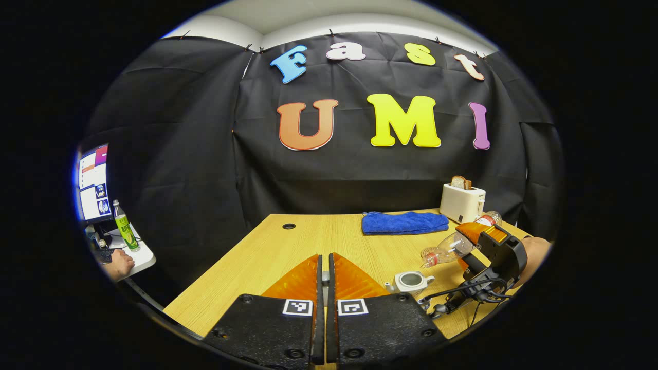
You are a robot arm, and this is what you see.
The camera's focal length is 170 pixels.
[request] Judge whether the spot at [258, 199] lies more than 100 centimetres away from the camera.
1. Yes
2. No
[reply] 2. No
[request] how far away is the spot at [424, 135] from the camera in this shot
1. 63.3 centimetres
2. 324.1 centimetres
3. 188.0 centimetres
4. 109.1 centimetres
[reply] 1. 63.3 centimetres
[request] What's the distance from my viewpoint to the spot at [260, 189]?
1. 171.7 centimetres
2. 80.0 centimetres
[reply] 2. 80.0 centimetres
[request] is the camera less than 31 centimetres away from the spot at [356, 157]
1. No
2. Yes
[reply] 1. No
